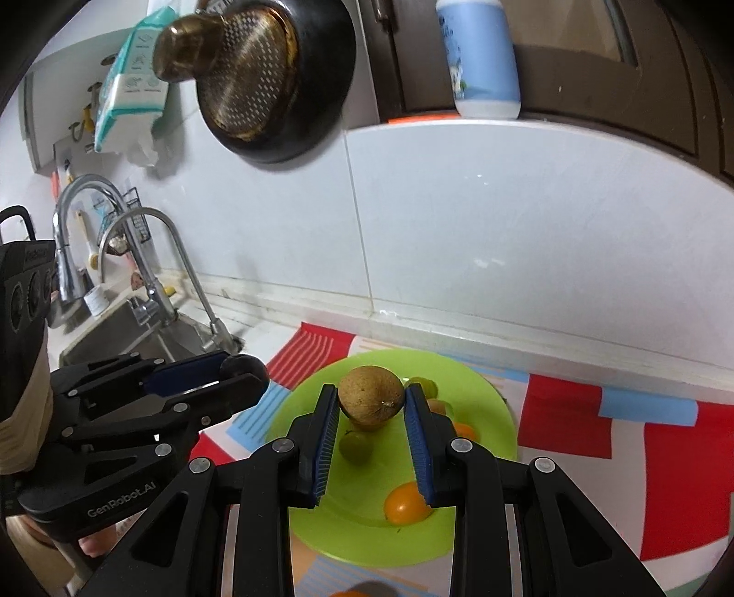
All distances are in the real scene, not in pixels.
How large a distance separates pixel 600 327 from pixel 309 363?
322 millimetres

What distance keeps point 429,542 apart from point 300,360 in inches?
9.78

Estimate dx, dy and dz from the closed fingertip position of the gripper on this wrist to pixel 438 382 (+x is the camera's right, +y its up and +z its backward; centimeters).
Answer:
(6.6, -2.9, -14.1)

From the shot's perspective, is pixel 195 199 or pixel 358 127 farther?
pixel 195 199

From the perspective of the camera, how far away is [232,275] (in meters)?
0.457

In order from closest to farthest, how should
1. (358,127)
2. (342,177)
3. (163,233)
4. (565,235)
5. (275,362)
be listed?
(565,235), (358,127), (342,177), (275,362), (163,233)

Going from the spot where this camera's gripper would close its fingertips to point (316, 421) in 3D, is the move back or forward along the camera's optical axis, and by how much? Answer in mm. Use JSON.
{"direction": "back", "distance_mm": 37}

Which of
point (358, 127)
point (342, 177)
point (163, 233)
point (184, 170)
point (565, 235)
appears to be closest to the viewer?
point (565, 235)

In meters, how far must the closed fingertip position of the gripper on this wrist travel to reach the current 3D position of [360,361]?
0.179

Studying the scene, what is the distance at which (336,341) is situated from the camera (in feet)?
1.138

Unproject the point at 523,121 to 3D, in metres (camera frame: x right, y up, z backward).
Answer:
(0.118, 0.151, -0.157)

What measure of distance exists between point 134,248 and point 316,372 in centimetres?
48.6

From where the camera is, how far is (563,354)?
9.15 inches

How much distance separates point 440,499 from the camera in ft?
0.210

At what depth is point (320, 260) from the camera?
0.334 m

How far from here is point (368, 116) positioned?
0.242 metres

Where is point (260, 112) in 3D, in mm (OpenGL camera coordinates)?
(-104, 190, -200)

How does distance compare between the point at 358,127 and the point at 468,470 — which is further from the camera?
the point at 358,127

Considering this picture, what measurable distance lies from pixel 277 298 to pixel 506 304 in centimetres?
31.2

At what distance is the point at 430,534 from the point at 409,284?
234mm

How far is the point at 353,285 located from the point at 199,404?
0.243 meters

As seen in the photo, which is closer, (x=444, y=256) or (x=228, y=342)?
(x=444, y=256)

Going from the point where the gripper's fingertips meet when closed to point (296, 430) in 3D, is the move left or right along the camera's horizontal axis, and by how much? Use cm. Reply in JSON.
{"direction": "left", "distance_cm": 2.7}

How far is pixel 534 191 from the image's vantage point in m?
0.179

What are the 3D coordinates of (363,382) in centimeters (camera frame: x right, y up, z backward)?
(-0.3, -2.6, -10.9)

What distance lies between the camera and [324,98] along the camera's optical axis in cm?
18.9

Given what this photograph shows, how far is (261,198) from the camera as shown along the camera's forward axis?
0.320 metres
